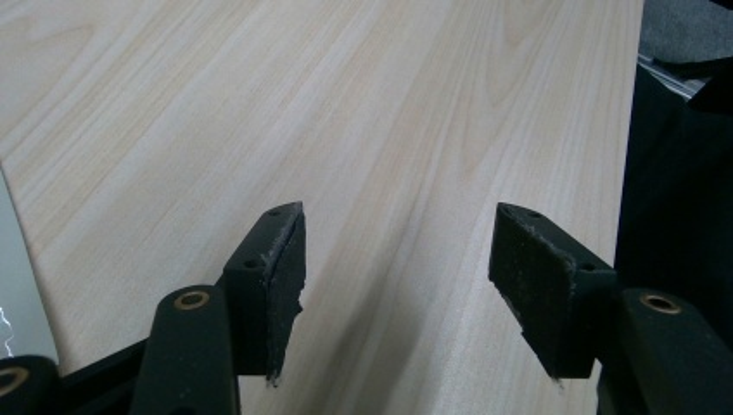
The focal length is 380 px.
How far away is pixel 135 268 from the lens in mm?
121

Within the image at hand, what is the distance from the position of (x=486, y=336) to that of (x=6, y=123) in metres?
0.18

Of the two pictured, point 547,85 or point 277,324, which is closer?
point 277,324

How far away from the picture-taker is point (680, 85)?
42.56 inches

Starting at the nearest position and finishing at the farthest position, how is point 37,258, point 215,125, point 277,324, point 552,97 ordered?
point 277,324 < point 37,258 < point 215,125 < point 552,97

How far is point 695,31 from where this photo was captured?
1213 millimetres

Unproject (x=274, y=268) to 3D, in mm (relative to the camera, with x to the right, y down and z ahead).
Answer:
(-18, 12, 75)

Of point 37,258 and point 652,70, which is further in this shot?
point 652,70

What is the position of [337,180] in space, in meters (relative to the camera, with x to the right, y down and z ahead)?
(-0.011, -0.010, 0.146)

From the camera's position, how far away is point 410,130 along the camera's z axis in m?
0.16

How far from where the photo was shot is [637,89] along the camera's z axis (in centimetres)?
28.8

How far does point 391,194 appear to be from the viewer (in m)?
0.15

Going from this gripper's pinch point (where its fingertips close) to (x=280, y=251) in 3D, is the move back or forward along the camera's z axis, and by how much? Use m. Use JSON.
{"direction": "back", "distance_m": 0.034}

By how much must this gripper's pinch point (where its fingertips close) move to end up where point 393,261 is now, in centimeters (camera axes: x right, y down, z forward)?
(0.0, 1.2, 2.3)

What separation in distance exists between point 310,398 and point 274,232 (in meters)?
0.06

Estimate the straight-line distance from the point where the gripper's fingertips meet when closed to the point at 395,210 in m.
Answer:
0.03

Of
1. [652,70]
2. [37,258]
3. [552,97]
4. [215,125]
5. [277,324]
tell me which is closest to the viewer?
[277,324]

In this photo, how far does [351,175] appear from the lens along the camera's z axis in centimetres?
14.7

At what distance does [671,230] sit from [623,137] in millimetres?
106

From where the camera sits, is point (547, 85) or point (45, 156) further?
point (547, 85)

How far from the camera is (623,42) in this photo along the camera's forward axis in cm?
20.8

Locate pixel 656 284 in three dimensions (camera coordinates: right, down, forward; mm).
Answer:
(177, 47, 228)

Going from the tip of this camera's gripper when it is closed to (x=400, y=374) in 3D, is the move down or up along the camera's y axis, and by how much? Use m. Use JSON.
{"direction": "down", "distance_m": 0.047}

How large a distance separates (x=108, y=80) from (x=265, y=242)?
0.386 feet

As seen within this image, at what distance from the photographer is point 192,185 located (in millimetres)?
135

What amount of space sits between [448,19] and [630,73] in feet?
0.34

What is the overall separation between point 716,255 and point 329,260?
24.0 cm
